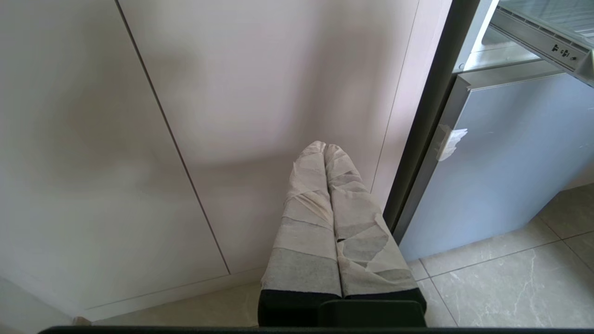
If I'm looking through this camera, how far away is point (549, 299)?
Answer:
Approx. 42.8 inches
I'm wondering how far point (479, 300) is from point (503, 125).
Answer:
Approx. 28.7 inches
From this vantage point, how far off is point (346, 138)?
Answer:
Approx. 27.5 inches
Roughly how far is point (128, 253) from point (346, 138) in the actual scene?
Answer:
Approx. 24.4 inches
